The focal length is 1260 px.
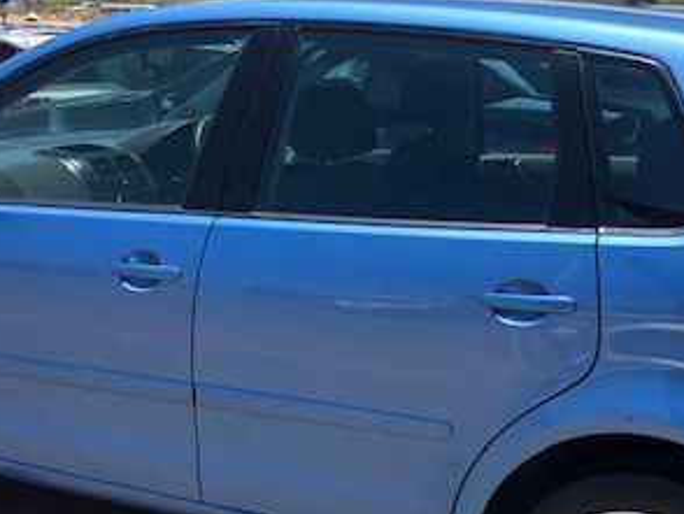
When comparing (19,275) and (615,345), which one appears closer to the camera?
(615,345)

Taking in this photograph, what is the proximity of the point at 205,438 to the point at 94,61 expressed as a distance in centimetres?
118

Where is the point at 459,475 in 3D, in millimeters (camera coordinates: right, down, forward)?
(291, 541, 3093)

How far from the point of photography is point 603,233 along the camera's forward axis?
2.93m

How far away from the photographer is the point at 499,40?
3.20m

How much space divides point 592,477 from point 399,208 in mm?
819

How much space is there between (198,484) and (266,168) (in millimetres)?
891

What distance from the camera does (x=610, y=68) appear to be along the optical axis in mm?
3057

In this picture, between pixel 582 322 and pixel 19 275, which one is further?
pixel 19 275

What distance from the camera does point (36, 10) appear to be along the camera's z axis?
6322 cm

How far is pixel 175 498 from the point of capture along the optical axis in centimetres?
353

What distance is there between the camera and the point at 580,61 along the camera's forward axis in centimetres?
308

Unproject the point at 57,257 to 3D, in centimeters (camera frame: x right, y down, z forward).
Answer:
(-80, 0, 356)

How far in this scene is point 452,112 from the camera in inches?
127

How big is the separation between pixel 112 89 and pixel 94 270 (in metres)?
0.78

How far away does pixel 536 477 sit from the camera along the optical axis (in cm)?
309

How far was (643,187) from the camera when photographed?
9.68 ft

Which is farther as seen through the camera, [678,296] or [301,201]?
[301,201]

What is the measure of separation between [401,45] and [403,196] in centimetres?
41

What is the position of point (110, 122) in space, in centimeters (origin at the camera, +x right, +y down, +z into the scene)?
(-74, -43, 409)

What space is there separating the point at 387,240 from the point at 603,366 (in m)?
0.62
